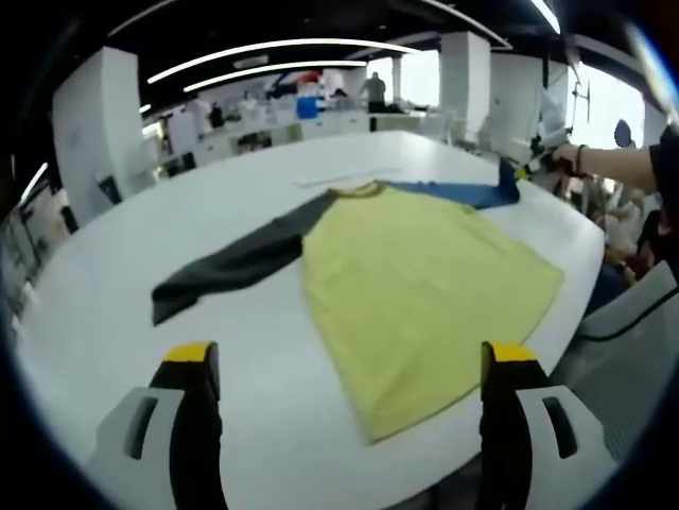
Input: What's the spatial distance between the surface at x=400, y=192 and the surface at x=379, y=95?
1: 389.8 inches
2: 88.7 inches
3: 185.9 inches
4: 42.3 inches
Output: 3
Input: What's the spatial distance between the surface at x=327, y=383 and the surface at x=277, y=202?
1: 15.3 inches
2: 9.1 inches
Output: 1
Input: What's the spatial distance between the surface at x=184, y=116 and the surface at x=189, y=279?
1: 26.3 inches
2: 90.5 inches
3: 167.9 inches
4: 48.8 inches
Output: 2
Input: Which is farther away in this picture, the surface at x=189, y=279 or the surface at x=327, y=383?
1: the surface at x=327, y=383
2: the surface at x=189, y=279
Output: 2
